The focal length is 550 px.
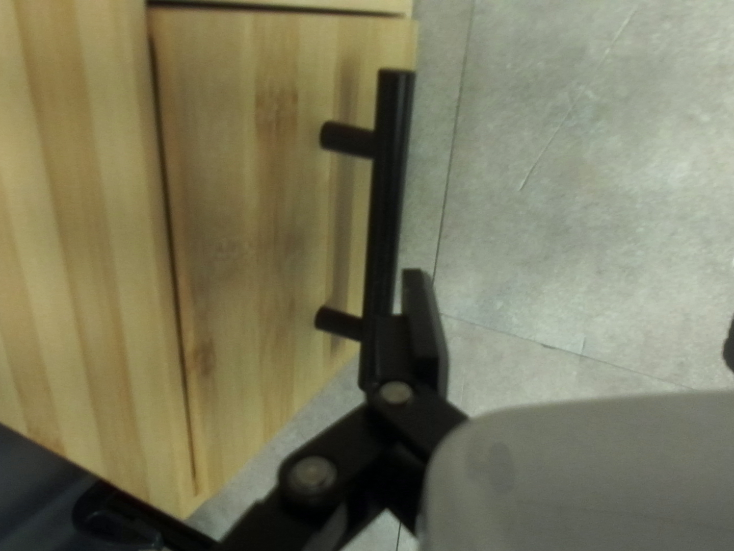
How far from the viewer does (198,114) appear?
0.143 meters

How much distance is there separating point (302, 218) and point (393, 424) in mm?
115

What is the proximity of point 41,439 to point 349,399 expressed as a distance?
0.178 m

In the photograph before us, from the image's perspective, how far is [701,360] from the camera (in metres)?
0.245

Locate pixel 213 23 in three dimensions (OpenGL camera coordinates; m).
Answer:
(-0.039, 0.063, -0.140)

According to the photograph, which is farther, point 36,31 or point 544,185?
point 544,185

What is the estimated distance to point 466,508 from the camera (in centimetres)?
7.0

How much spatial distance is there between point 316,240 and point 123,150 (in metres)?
0.091

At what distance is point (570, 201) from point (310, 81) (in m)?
0.130

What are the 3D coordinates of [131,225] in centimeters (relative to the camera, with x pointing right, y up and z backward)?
(-6.1, 1.3, -14.3)

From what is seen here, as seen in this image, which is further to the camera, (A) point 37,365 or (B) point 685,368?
(B) point 685,368

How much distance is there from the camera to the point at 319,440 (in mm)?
108

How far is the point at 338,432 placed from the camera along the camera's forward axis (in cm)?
10.9

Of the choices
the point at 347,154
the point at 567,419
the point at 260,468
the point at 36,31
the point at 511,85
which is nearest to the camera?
the point at 567,419

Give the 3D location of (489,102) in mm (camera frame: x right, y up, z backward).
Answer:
(55, 77, -246)

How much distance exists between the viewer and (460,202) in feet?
0.882

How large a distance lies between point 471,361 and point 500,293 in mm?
46

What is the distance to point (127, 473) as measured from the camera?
0.192 m

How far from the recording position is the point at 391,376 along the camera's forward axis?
115 millimetres

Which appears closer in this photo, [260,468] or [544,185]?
[544,185]

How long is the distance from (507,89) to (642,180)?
6.9 centimetres

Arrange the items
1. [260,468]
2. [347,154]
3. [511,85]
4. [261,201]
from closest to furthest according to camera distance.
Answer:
1. [261,201]
2. [347,154]
3. [511,85]
4. [260,468]

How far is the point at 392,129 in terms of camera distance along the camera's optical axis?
0.179m
